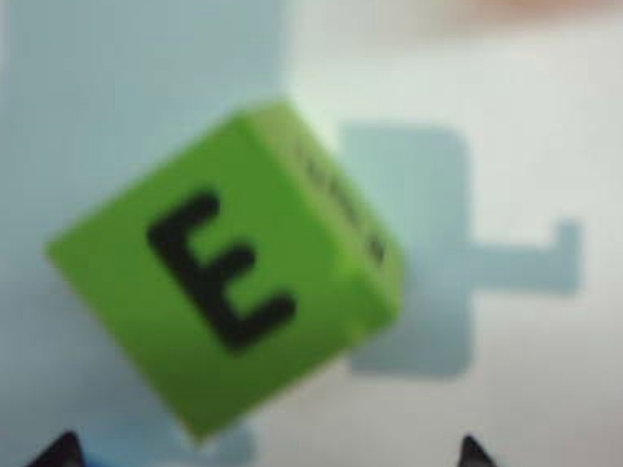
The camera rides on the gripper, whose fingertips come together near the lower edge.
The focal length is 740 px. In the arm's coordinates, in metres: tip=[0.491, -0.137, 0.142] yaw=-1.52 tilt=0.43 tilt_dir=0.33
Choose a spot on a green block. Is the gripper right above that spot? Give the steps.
Green block: pixel (244, 265)
Where the gripper would land: (320, 346)
Offset right in the image ≈ -0.015 m
Offset up in the image ≈ 0.015 m
Image right, in the arm's axes = (cos(yaw), sin(yaw)) = (cos(-1.52), sin(-1.52)) = (0.051, -0.999)
Image up, in the arm's axes = (-sin(yaw), cos(yaw)) = (0.999, 0.051)
Move = offset right × image right + offset up × image up = -0.015 × (0.051, -0.999) + 0.015 × (0.999, 0.051) = (0.014, 0.016) m
New position = tip + move = (0.491, -0.137) + (0.014, 0.016) = (0.505, -0.121) m
Length of the move = √(0.014² + 0.016²) = 0.021 m
Lined up (within 0.02 m)? 0.021 ≥ 0.02, so no
